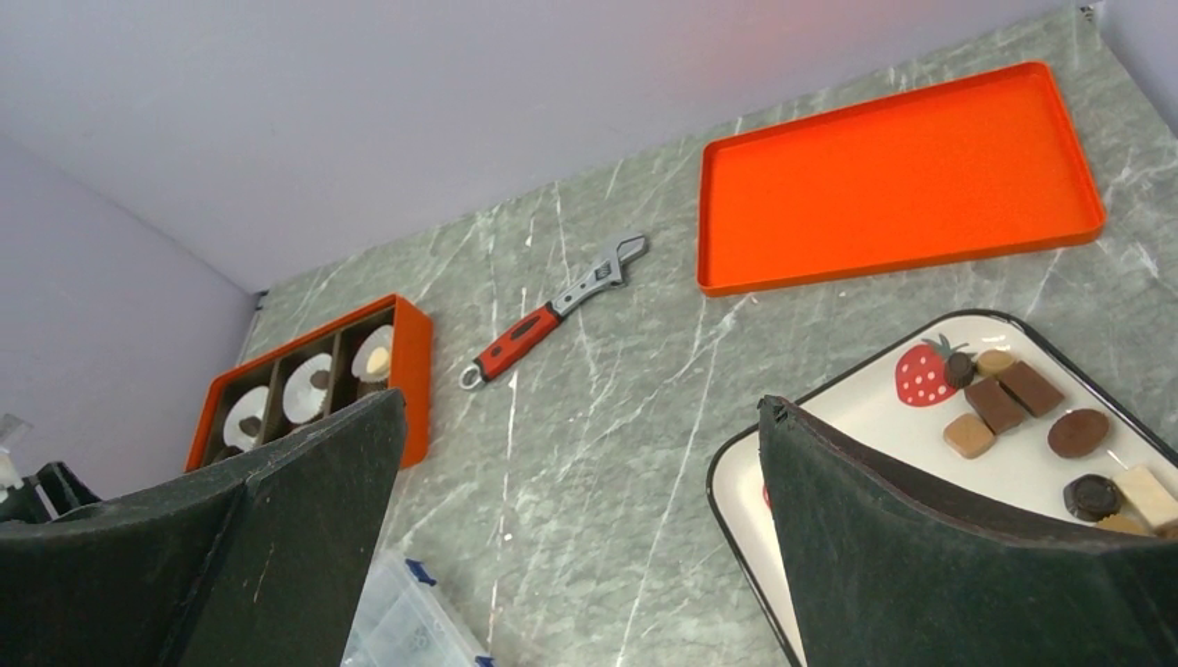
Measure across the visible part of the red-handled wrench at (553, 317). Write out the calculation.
Real size ≈ 25.1 cm
Opposite edges: (470, 390), (645, 238)
Apparent size = √((645 − 470)² + (390 − 238)²) = 232 px
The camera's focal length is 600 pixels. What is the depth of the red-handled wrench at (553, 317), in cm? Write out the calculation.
Distance = focal length × real size ÷ apparent size = 600 × 25.1 ÷ 232 = 64.9 cm
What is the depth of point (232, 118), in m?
0.72
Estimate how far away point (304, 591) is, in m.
0.10
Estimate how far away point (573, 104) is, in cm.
69.0
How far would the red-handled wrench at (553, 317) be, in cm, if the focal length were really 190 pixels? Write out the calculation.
Distance = focal length × real size ÷ apparent size = 190 × 25.1 ÷ 232 = 20.6 cm
